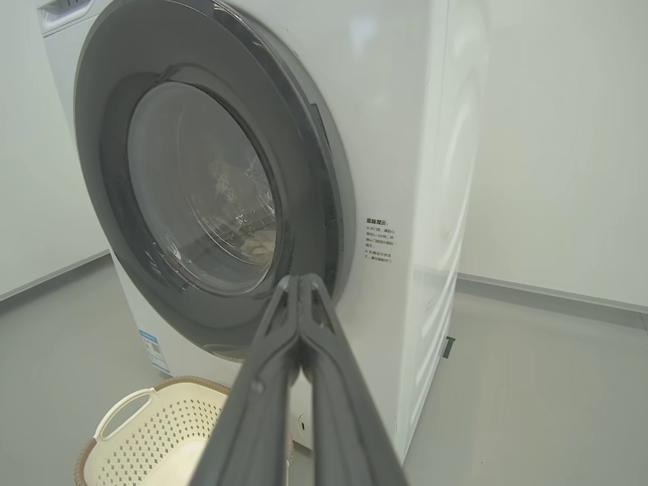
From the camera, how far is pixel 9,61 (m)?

I'd estimate 0.980 metres.

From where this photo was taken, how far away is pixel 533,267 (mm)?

Estimated at 941 millimetres.

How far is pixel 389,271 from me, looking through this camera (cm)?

Looks like 35.9 centimetres.

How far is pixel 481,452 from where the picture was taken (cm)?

I'd estimate 61.2 centimetres.

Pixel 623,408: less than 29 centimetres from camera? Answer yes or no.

No

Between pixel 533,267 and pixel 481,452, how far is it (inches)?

Around 21.0 inches.

